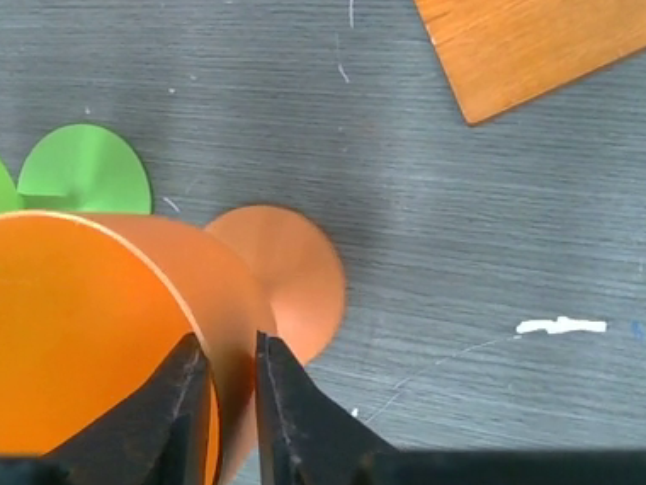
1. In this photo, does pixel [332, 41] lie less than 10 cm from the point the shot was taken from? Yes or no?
no
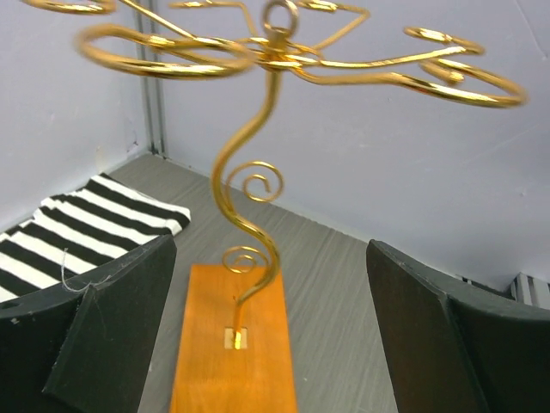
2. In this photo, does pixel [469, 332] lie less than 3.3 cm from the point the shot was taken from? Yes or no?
no
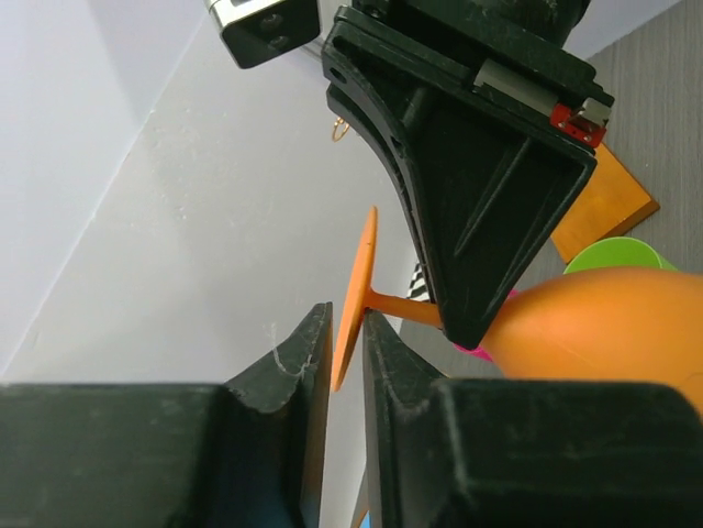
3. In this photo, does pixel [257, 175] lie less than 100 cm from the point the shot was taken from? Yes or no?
yes
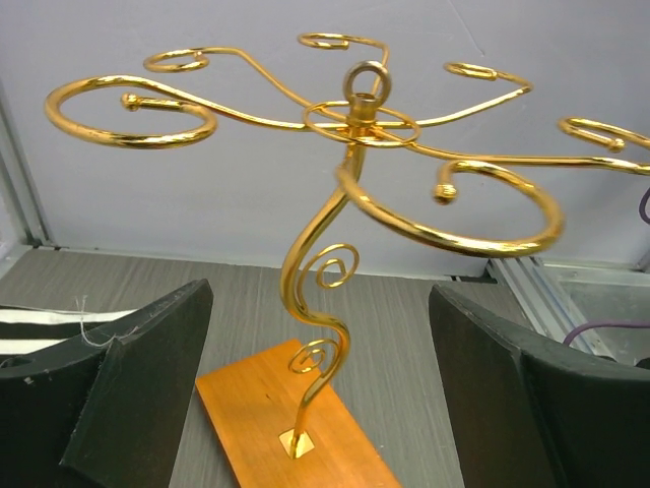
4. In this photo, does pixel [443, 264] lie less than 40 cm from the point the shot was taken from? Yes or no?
no
